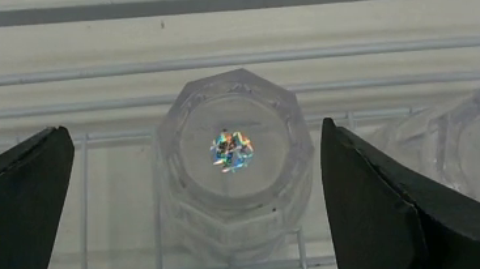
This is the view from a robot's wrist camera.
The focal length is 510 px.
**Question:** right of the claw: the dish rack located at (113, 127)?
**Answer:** no

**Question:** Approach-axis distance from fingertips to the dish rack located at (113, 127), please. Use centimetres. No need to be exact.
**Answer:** 7 cm

